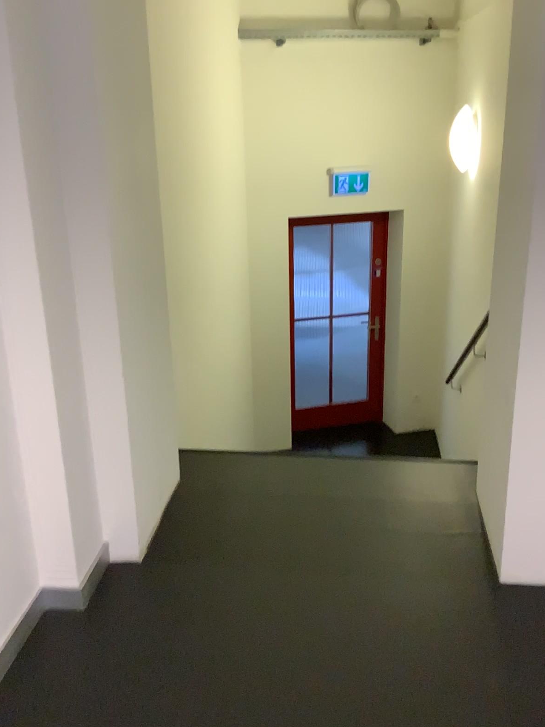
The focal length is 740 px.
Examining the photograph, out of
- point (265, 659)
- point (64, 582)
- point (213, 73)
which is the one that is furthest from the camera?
point (213, 73)

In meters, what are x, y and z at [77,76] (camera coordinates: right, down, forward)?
(-0.57, -0.83, 2.12)

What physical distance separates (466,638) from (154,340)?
1417mm

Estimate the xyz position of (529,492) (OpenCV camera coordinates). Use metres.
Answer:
(0.81, 0.41, 2.34)

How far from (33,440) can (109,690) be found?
726 mm

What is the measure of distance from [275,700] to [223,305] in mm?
2514

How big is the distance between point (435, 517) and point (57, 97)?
1974 mm

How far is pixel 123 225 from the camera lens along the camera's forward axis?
238 cm

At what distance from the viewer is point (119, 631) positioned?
2.28m

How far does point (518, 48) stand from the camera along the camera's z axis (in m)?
2.22

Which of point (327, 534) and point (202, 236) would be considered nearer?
point (327, 534)

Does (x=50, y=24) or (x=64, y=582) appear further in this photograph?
(x=64, y=582)

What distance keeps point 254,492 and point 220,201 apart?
1828 millimetres

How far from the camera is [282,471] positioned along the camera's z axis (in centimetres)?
324

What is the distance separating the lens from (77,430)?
237 cm

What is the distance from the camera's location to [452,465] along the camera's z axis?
328 centimetres

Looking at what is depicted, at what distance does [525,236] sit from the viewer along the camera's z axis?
2.13 meters

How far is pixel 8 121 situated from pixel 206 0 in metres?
2.41

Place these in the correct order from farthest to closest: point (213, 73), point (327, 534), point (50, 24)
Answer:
1. point (213, 73)
2. point (327, 534)
3. point (50, 24)

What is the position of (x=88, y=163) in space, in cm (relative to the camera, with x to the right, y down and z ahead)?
(-56, -61, 223)

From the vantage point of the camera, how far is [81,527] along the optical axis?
242 centimetres

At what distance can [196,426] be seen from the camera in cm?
420
